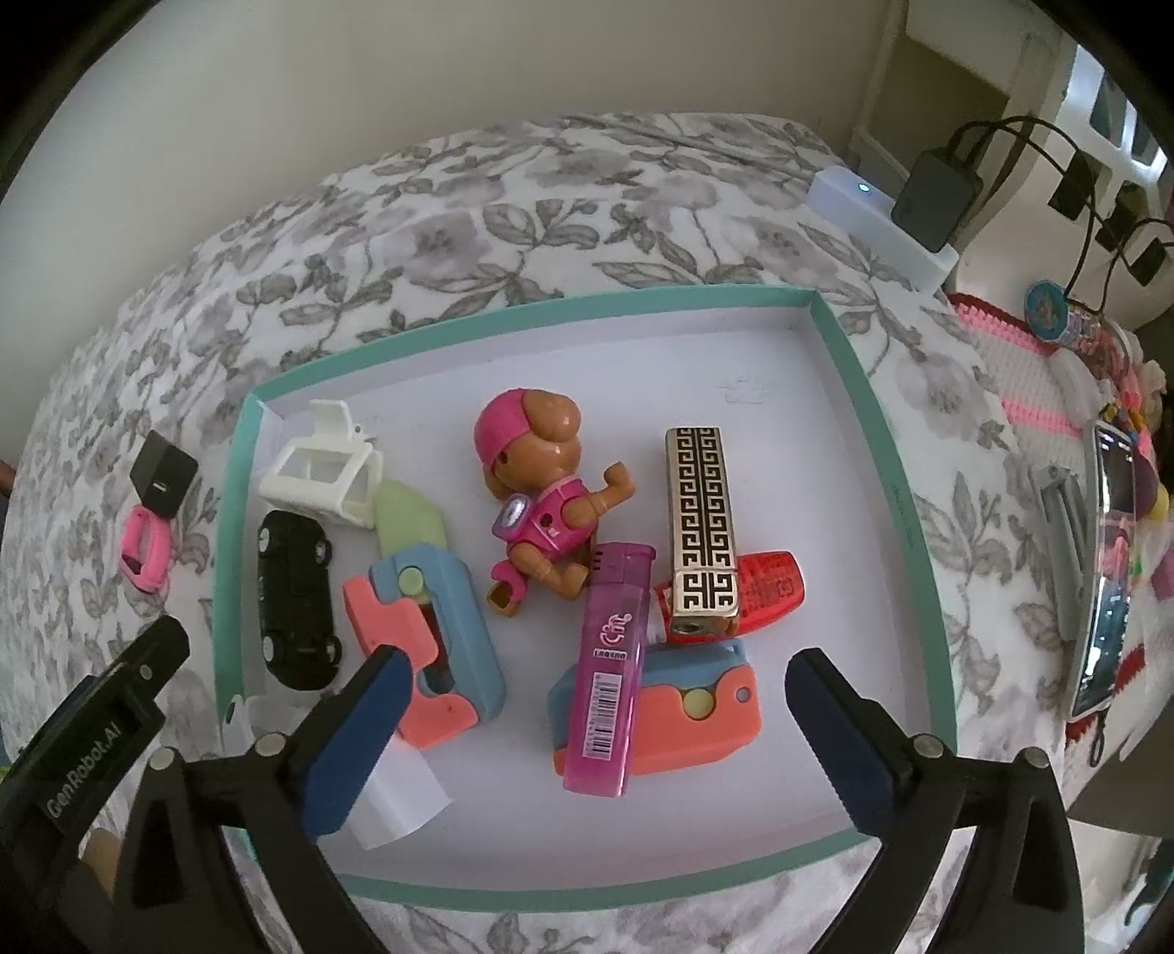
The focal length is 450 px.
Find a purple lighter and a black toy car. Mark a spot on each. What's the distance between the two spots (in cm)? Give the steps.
Purple lighter: pixel (609, 650), depth ≈ 13.3 cm
Black toy car: pixel (299, 643), depth ≈ 14.2 cm
Difference in the image plane ≈ 11.9 cm
Depth difference = 14.2 - 13.3 = 0.9 cm
Distance = √(difference in the image plane² + depth difference²) = √(11.9² + 0.9²) = 11.9 cm
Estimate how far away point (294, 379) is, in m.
0.185
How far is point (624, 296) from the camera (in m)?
0.182
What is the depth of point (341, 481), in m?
0.157
